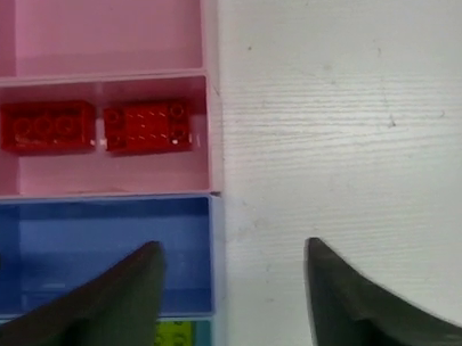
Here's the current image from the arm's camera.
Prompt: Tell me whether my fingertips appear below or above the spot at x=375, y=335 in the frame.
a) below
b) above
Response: b

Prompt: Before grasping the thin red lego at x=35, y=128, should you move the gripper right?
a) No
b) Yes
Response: a

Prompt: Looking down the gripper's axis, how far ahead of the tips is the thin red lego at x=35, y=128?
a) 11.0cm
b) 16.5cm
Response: b

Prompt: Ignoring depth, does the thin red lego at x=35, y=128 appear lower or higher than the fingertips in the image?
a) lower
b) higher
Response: b

